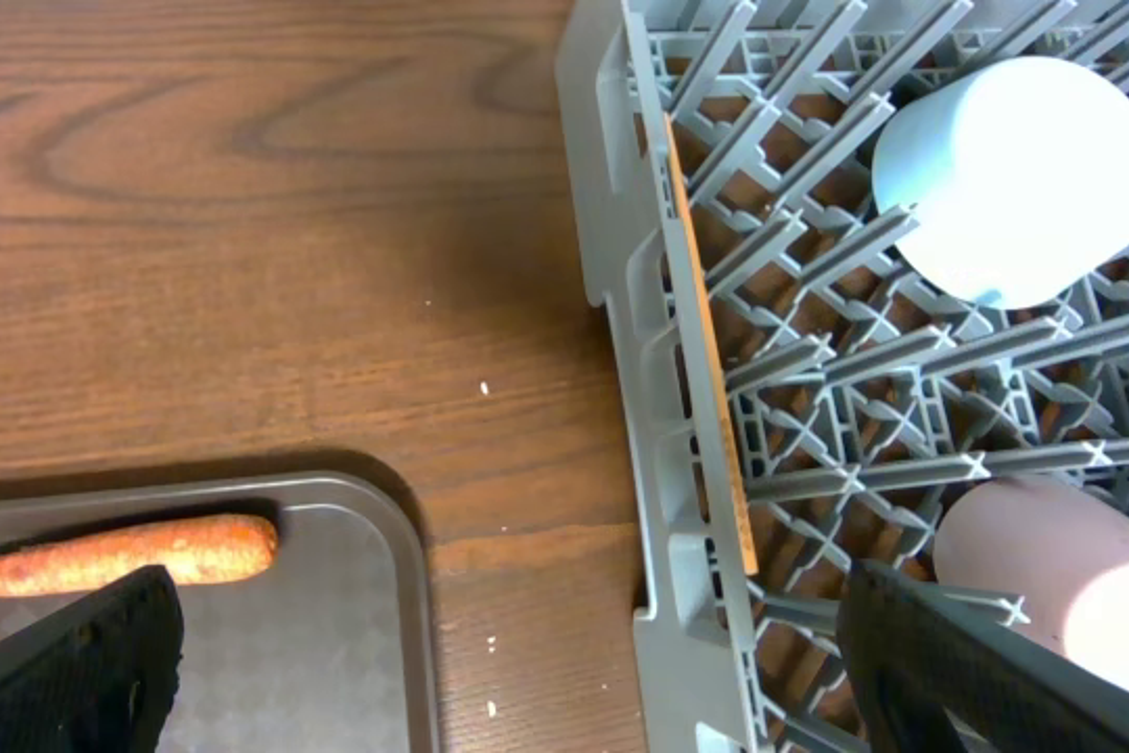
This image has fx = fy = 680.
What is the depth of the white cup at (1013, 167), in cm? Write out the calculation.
Actual span ≈ 10.3 cm
Opposite edges: (966, 76), (1073, 282)
Span in the image = √((1073 - 966)² + (282 - 76)²) = 232 px
Depth = focal length × actual span / span in the image = 680 × 10.3 / 232 = 30.2 cm
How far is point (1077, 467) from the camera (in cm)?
31.0
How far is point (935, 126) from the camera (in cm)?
30.8
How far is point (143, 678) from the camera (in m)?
0.086
